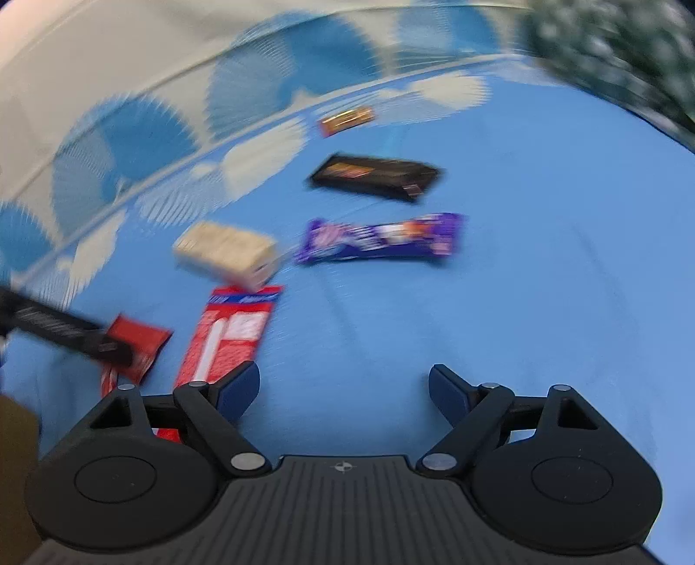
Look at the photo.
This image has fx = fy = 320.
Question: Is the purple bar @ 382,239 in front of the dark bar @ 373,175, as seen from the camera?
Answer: yes

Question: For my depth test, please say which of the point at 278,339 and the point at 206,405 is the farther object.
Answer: the point at 278,339

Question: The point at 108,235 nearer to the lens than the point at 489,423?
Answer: no

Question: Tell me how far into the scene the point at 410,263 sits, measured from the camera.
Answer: 21.3 cm

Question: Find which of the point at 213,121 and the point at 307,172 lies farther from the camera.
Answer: the point at 213,121

